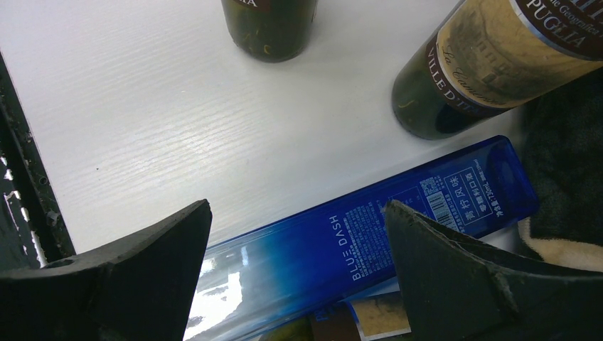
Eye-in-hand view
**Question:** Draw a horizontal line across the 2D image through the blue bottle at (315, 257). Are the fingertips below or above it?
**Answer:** In the 2D image, the fingertips are above the blue bottle at (315, 257).

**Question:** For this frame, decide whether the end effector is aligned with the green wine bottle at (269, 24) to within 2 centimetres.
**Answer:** No.

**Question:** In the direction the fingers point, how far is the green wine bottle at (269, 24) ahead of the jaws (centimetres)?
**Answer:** The green wine bottle at (269, 24): 13.5 centimetres.

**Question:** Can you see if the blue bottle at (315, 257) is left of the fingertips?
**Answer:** No.

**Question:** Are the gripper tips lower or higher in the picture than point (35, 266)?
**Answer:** In the picture, the gripper tips appear higher than point (35, 266).

